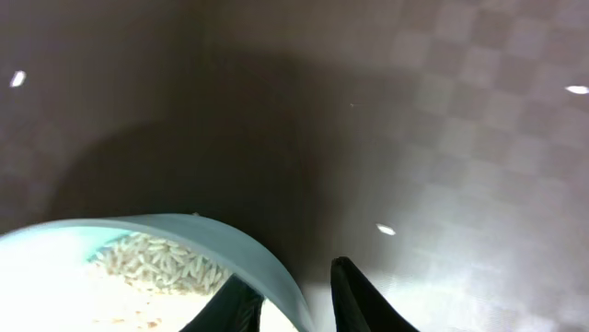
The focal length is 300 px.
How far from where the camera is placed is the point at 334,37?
0.10 m

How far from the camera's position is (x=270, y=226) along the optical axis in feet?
0.37

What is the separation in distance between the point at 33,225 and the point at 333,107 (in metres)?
0.13

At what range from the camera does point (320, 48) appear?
0.10m

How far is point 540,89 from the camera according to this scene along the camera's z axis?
100 mm

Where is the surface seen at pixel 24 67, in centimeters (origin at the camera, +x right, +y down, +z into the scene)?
(-10.3, -3.7, 11.2)

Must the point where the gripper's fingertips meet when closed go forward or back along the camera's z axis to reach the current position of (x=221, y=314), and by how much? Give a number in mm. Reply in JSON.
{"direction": "back", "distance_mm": 36}

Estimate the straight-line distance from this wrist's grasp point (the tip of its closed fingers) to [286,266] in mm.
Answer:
18

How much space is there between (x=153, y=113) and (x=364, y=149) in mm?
79

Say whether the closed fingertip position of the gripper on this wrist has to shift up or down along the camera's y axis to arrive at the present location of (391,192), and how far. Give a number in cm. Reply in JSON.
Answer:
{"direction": "up", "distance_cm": 2.4}

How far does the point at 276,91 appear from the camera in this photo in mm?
106

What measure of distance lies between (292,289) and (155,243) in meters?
0.05

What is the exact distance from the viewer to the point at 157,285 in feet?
0.36

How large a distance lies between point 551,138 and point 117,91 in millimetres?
155

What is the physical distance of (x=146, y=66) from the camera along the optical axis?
109 millimetres

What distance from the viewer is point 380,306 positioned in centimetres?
6.3

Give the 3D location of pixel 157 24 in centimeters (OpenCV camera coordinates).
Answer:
(-5.0, -5.1, 10.7)

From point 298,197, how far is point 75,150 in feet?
0.29

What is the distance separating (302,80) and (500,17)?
0.227 ft

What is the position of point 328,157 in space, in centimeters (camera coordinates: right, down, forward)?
(1.1, -0.3, 10.8)

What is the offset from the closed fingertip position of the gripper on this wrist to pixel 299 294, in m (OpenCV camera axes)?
(0.002, 0.014, 0.016)

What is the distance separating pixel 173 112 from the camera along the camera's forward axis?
4.32 inches
